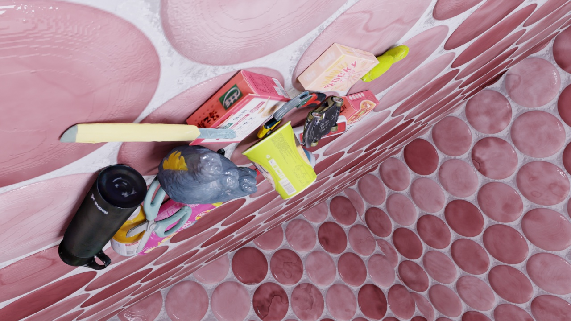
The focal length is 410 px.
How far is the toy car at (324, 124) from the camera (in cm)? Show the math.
Opposite edges: (301, 137), (342, 104)
Actual size across the view ≈ 10.3 cm
Size in pixels = √((342 - 301)² + (137 - 104)²) = 53 px
Depth = focal length · actual size / size in pixels = 410 · 10.3 / 53 = 79.7 cm
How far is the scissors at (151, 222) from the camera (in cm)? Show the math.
Opposite edges: (164, 191), (126, 237)
Actual size across the view ≈ 10.5 cm
Size in pixels = √((164 - 126)² + (237 - 191)²) = 60 px
Depth = focal length · actual size / size in pixels = 410 · 10.5 / 60 = 71.8 cm
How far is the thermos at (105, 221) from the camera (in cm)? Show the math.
Opposite edges: (129, 166), (75, 266)
Actual size across the view ≈ 17.5 cm
Size in pixels = √((129 - 75)² + (266 - 166)²) = 114 px
Depth = focal length · actual size / size in pixels = 410 · 17.5 / 114 = 62.9 cm
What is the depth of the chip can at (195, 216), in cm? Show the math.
Opposite edges: (139, 254), (221, 202)
Actual size across the view ≈ 20.3 cm
Size in pixels = √((221 - 139)² + (254 - 202)²) = 97 px
Depth = focal length · actual size / size in pixels = 410 · 20.3 / 97 = 85.8 cm
